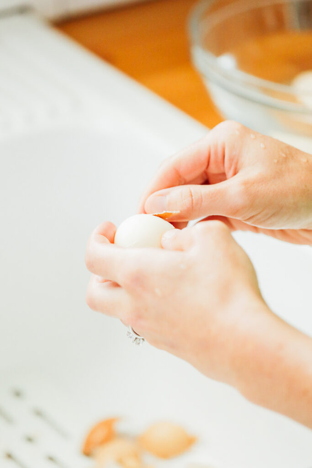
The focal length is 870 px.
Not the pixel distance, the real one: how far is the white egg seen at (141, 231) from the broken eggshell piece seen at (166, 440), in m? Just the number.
0.313
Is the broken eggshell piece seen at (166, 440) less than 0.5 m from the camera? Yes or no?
No
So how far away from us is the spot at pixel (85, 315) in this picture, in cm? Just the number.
91.4
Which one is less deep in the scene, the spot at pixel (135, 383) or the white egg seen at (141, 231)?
white egg seen at (141, 231)
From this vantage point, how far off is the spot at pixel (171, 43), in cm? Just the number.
109.2
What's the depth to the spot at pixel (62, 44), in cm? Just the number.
99.4
